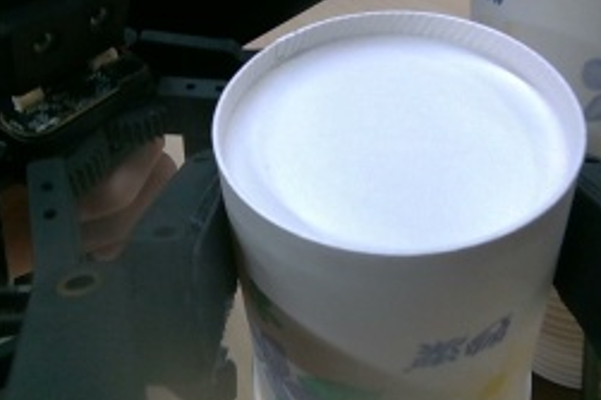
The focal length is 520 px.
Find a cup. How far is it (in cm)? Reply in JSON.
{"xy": [398, 123], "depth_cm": 7.9}
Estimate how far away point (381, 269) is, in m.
0.063
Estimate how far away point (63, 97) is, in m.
0.158
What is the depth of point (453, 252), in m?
0.061
